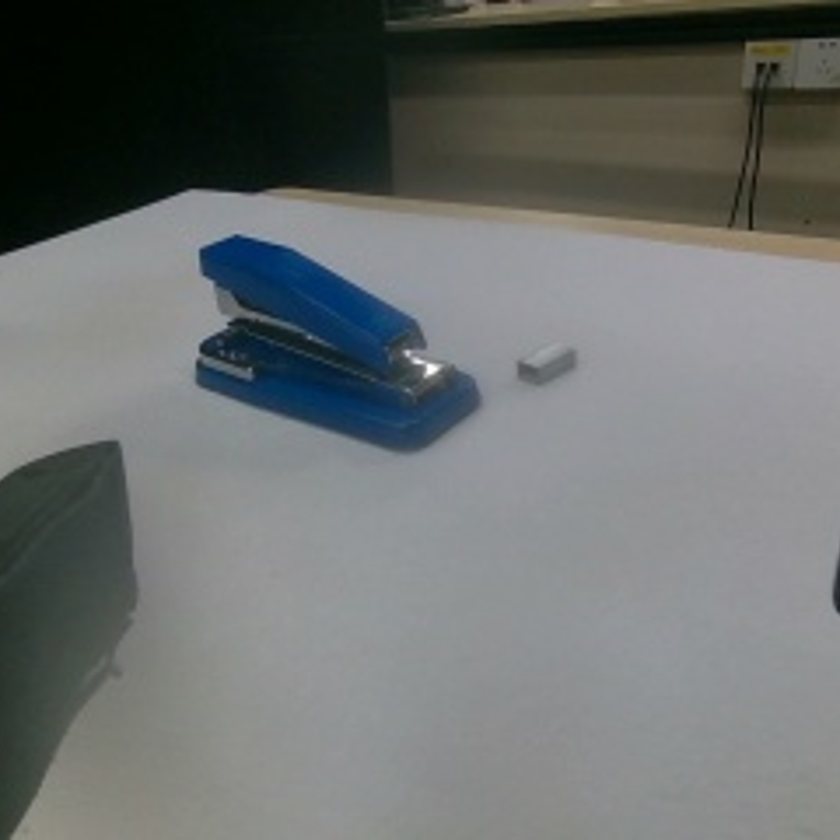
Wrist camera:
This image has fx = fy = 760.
**Question:** Where along the depth axis is the blue stapler, counting from the camera (cm)? No need to be exact. Just the number.
**Answer:** 31

**Question:** With the gripper opened to 9 centimeters, will the blue stapler fit between the fingers?
**Answer:** yes

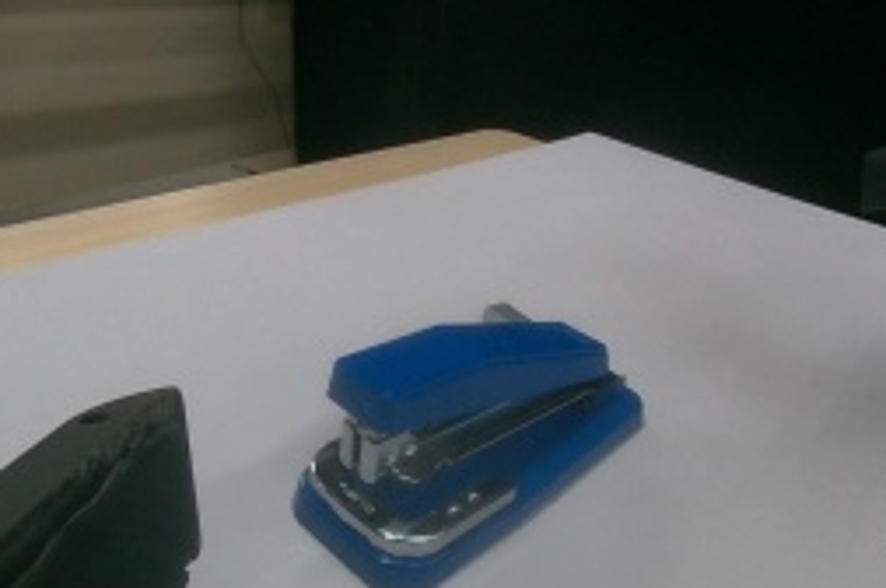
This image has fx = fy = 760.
**Question:** Where along the depth axis is the blue stapler, counting from the camera (cm)? No need to be exact. Just the number.
**Answer:** 23

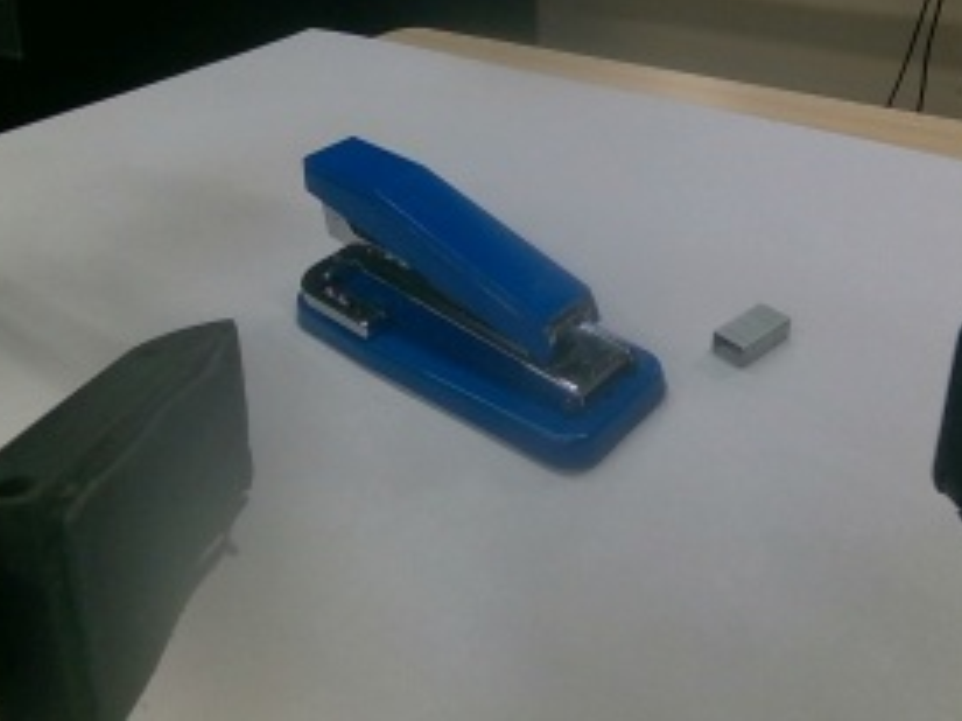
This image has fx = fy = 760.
**Question:** Where along the depth axis is the blue stapler, counting from the camera (cm)? No need to be exact. Just the number.
**Answer:** 24

